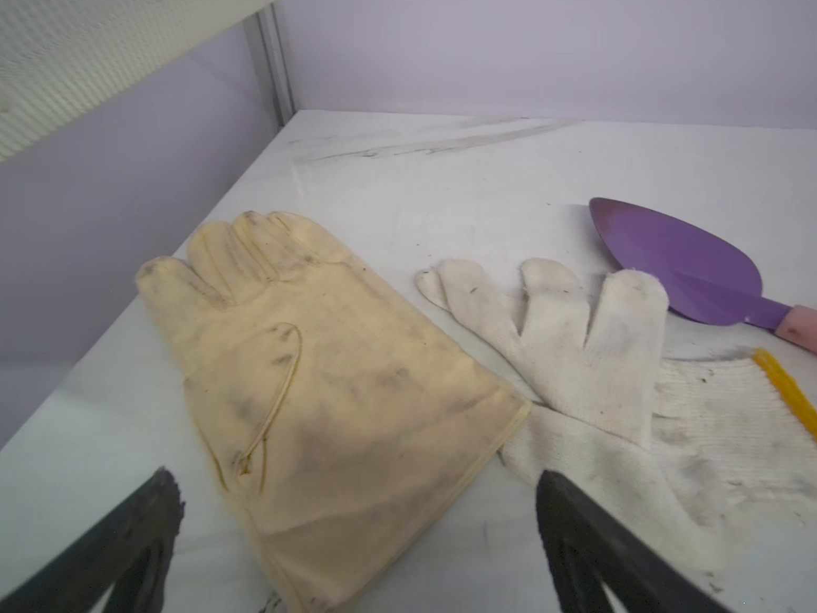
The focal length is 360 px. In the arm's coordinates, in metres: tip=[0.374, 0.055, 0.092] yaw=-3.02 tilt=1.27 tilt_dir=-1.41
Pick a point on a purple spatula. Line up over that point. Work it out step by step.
Purple spatula: pixel (710, 277)
Where the gripper would land: (378, 559)
Offset right in the image ≈ 0.200 m
Offset up in the image ≈ 0.119 m
Image right, in the arm's axes = (cos(yaw), sin(yaw)) = (cos(-3.02), sin(-3.02)) = (-0.993, -0.121)
Image up, in the arm's axes = (-sin(yaw), cos(yaw)) = (0.121, -0.993)
Move = offset right * image right + offset up * image up = 0.200 * (-0.993, -0.121) + 0.119 * (0.121, -0.993) = (-0.184, -0.142) m
Goal = tip + move = (0.374, 0.055) + (-0.184, -0.142) = (0.190, -0.087) m
Distance to move = sqrt((-0.184)^2 + (-0.142)^2) = 0.232 m
Lined up to begin with (within 0.02 m)? 0.232 >= 0.02, so no
